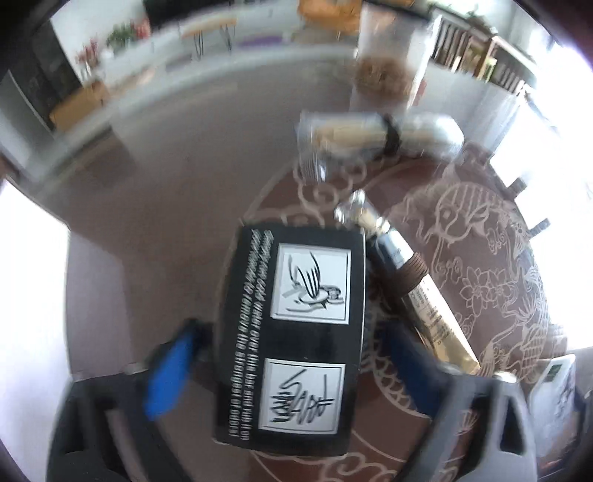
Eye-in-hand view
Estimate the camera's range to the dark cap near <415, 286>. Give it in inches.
4.2 in
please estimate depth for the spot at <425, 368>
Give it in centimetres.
6.9 cm
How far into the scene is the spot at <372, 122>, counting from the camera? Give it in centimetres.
13.8 cm
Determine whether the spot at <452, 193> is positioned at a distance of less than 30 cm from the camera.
yes
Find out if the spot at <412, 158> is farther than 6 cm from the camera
yes
